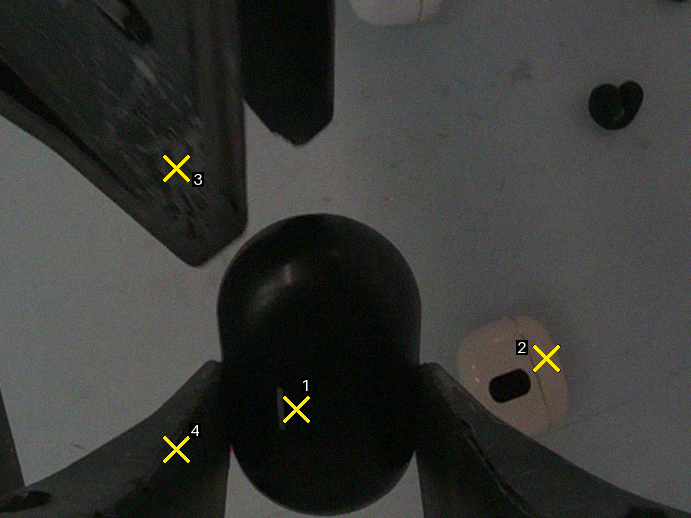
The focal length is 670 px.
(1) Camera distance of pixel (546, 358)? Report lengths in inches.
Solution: 11.6 in.
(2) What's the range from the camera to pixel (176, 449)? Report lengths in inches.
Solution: 3.7 in.
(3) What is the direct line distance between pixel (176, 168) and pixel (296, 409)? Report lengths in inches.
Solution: 2.2 in.
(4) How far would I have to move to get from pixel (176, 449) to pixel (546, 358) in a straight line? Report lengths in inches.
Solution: 9.1 in.
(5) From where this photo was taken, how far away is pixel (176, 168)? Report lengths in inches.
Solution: 3.9 in.
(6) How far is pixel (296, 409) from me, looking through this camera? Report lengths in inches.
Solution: 5.1 in.
